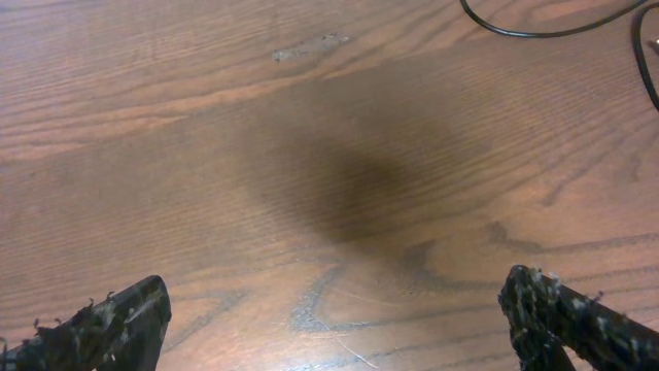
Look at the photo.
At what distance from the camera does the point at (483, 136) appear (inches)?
It's 11.9 in away.
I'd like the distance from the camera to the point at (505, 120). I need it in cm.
I'd estimate 30.6 cm.
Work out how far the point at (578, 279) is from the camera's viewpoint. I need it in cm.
Somewhere near 25.7 cm.
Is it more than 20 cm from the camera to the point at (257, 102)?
Yes.
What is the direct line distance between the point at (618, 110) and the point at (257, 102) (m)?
It's about 0.335 m.
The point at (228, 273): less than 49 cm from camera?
Yes.
